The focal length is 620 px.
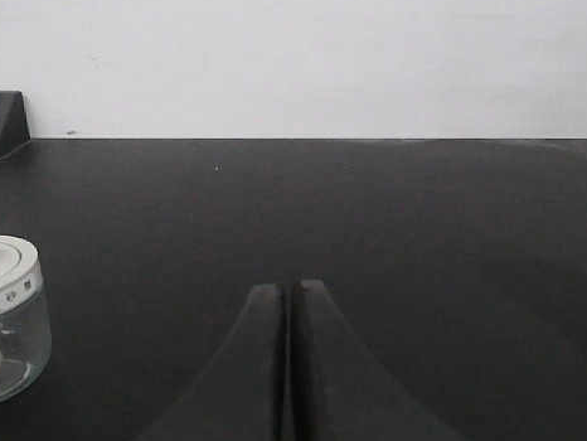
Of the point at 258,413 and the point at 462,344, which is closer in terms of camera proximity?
the point at 258,413

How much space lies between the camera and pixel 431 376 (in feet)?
1.347

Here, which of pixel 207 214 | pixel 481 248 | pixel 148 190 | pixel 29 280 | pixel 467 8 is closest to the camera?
pixel 29 280

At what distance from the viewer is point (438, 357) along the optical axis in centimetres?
42.8

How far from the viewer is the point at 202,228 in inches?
24.03

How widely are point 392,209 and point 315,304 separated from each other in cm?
55.2

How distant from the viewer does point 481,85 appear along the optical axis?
84.5 centimetres

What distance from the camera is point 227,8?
800 mm

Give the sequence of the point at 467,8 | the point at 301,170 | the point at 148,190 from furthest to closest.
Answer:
the point at 467,8
the point at 301,170
the point at 148,190

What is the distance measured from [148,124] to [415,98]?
376 millimetres

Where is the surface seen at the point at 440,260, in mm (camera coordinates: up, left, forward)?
(-34, -128, 554)

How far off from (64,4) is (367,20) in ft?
1.309

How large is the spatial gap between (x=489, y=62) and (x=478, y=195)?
0.798ft

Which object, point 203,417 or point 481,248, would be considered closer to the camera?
point 203,417

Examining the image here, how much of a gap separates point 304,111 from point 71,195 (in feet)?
1.109

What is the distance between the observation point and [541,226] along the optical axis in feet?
2.030

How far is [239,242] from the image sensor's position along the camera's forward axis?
1.912ft

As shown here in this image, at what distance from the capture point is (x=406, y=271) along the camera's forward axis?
0.535 m

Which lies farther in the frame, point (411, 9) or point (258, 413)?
point (411, 9)

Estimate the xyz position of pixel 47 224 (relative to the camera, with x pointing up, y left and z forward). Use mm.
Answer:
(-4, 245, 619)

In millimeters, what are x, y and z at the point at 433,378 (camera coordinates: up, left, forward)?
(-100, -89, 408)

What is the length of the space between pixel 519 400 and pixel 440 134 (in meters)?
0.539

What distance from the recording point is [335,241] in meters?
0.586
